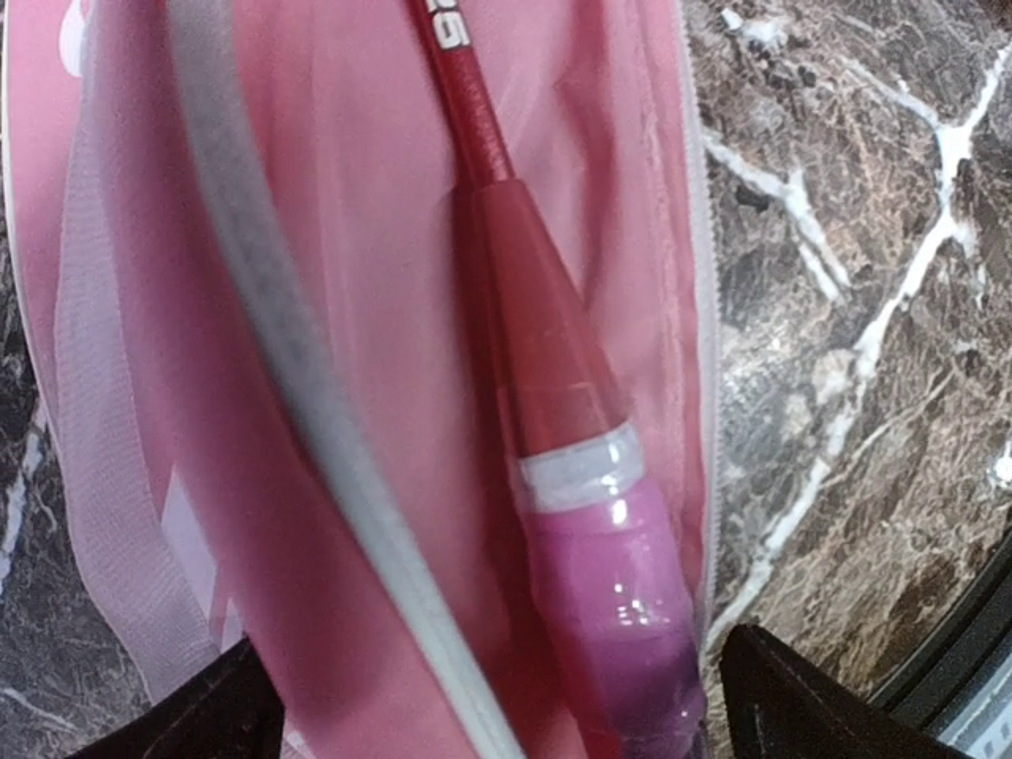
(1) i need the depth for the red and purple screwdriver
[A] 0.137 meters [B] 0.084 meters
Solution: B
